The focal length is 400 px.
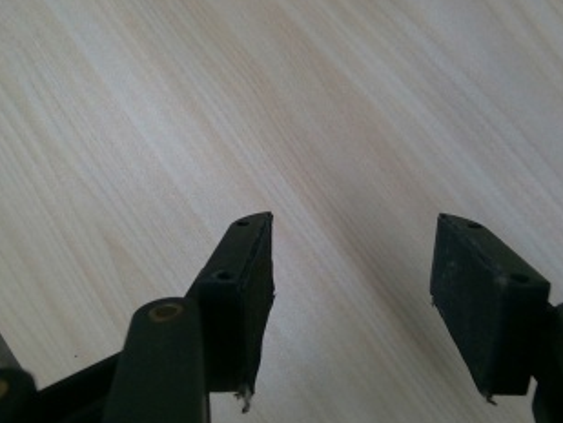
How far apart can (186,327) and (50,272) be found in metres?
0.143

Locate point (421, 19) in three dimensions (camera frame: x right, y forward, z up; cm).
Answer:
(5.5, 15.1, 7.6)

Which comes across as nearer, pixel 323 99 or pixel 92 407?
pixel 92 407

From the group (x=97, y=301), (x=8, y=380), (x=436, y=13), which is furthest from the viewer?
(x=97, y=301)

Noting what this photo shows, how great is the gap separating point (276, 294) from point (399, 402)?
0.209ft

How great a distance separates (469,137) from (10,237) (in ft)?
0.659

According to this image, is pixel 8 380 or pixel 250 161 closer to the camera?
pixel 8 380

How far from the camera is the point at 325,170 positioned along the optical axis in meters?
0.158

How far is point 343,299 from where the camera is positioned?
154 mm

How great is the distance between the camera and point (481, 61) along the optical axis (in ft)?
0.479

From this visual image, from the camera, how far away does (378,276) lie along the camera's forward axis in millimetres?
152

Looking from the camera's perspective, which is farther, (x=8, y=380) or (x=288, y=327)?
(x=288, y=327)

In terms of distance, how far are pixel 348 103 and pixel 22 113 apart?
145mm

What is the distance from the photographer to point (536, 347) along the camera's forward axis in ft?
0.222

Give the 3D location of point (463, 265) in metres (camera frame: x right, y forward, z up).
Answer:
(0.040, 0.082, -0.012)

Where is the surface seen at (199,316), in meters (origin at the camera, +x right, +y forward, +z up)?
(-0.014, 0.069, -0.018)

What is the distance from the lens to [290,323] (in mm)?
158

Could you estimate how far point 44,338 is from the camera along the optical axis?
181 millimetres

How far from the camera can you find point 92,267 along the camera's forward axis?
17.7 centimetres

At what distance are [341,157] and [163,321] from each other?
10.6 cm

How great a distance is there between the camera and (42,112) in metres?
0.184

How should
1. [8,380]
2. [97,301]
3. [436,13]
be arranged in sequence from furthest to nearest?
[97,301] > [436,13] > [8,380]

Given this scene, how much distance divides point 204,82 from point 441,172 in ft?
0.339
